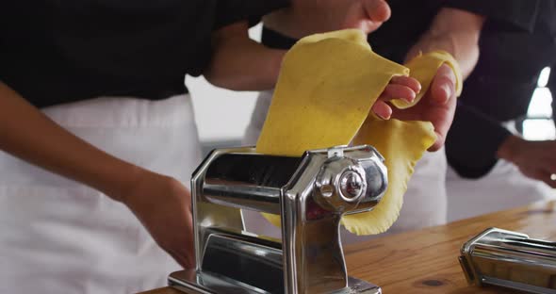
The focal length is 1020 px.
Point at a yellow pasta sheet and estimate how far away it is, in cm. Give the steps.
Location: (343, 117)
Edge pixels: (298, 41), (400, 207)
Apparent size = √((400 − 298)² + (207 − 41)²) = 195 px
Actual size ≈ 19.0 cm
Distance from the camera = focal length × actual size ÷ apparent size = 1020 × 19.0 ÷ 195 = 99.4 cm
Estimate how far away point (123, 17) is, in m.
1.299
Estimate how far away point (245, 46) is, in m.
1.365
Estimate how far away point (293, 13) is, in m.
1.421
